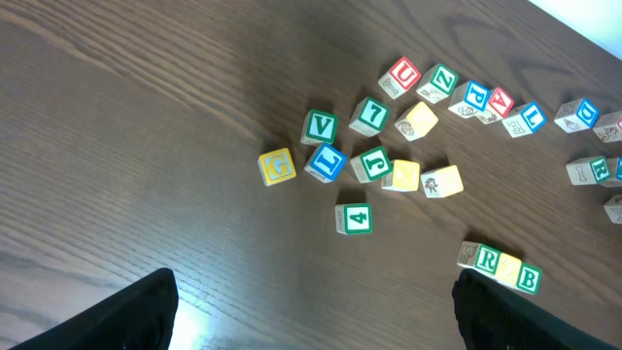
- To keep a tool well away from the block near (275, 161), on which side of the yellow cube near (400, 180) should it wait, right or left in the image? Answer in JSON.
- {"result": "right"}
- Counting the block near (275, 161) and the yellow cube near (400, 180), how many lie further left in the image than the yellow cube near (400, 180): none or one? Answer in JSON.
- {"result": "one"}
